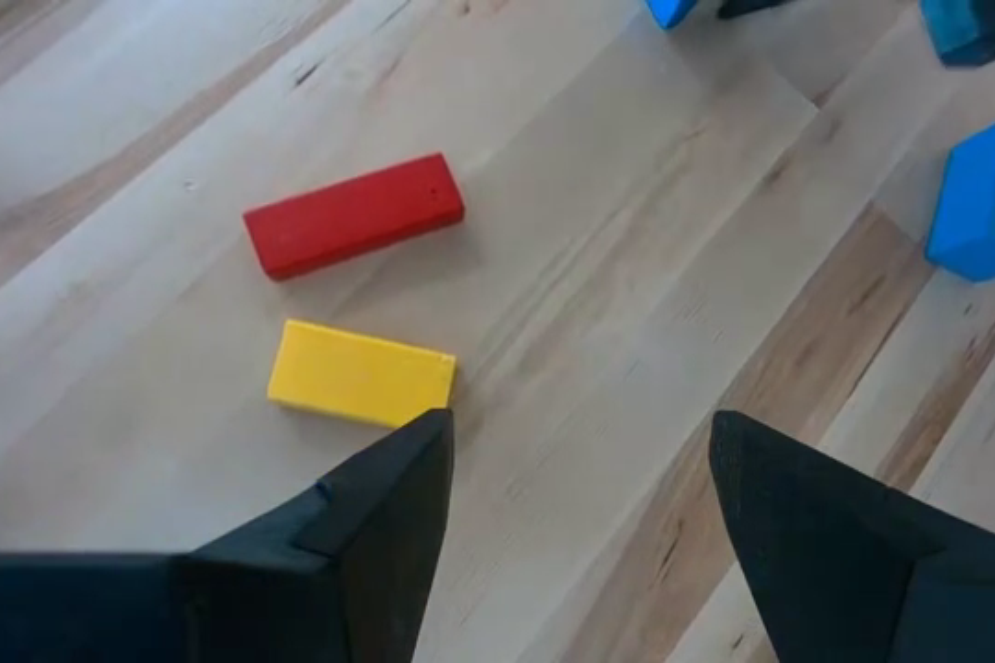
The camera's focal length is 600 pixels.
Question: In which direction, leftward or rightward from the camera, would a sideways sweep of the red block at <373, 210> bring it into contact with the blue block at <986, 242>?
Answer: rightward

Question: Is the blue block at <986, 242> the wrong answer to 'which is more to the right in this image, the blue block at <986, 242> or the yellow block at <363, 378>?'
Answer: no

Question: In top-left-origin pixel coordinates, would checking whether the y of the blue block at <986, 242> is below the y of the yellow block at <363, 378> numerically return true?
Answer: yes

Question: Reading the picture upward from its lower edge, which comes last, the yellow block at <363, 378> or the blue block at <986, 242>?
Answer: the blue block

